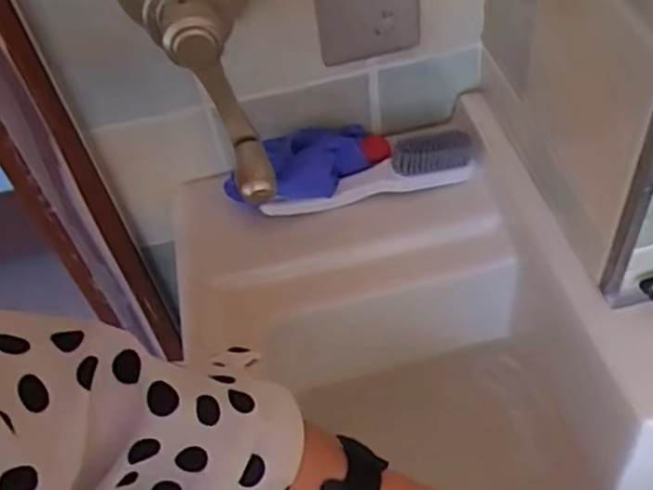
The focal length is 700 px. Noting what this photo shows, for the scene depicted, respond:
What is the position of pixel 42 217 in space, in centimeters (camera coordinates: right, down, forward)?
(-25.1, -2.4, 63.0)

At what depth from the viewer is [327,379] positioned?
0.63 metres

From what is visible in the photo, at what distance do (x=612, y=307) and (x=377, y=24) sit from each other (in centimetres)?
28.1

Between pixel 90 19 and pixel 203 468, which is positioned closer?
pixel 203 468

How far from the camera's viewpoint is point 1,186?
1.29 m

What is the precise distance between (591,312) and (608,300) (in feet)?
0.06

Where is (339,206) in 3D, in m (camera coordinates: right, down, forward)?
(0.012, -0.034, 0.614)

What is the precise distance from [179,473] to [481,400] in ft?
1.12

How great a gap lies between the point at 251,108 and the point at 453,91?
185 mm

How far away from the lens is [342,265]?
1.959 ft

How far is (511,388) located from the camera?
589 mm

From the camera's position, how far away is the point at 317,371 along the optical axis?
2.070ft

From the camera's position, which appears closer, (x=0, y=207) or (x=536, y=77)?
(x=536, y=77)

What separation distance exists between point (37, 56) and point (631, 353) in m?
0.48

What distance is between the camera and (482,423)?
0.60m

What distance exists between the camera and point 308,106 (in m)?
0.61

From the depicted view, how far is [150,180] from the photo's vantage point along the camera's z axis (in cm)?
62.5

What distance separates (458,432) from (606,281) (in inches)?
8.05

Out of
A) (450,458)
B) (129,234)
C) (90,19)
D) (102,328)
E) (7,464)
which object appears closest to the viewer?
(7,464)

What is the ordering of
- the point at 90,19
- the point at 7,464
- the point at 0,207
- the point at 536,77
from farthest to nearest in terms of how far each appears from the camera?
the point at 0,207
the point at 536,77
the point at 90,19
the point at 7,464

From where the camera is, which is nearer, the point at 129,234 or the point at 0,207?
the point at 129,234

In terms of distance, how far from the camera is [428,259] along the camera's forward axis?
0.59 m

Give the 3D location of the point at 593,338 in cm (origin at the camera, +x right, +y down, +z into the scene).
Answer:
(19.4, 6.8, 49.8)
